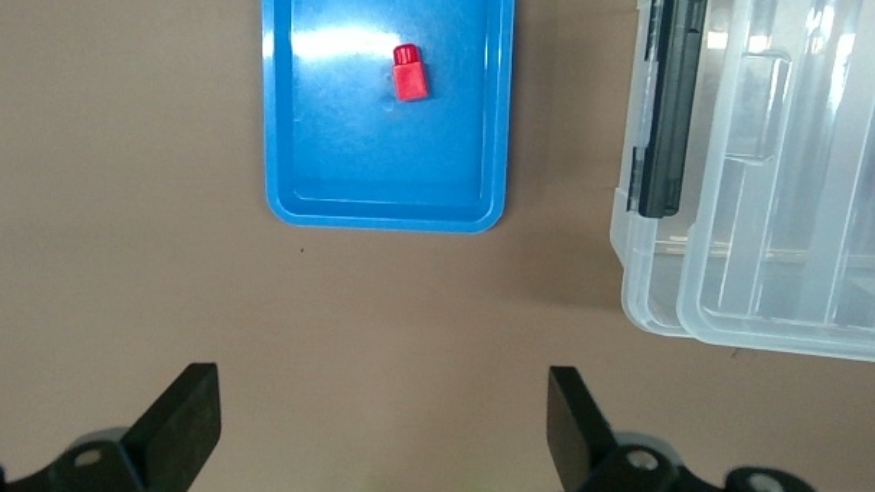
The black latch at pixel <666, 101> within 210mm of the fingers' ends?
No
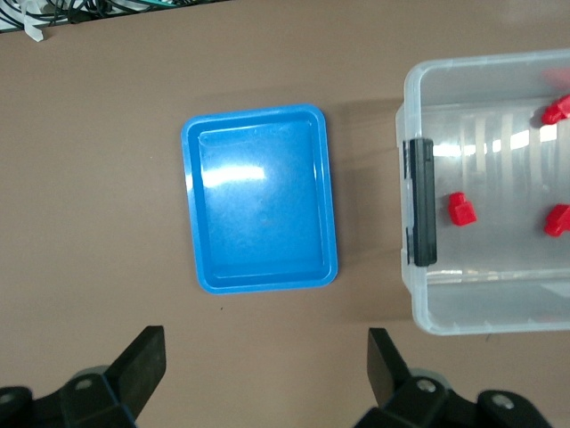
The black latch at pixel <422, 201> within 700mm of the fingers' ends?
Yes
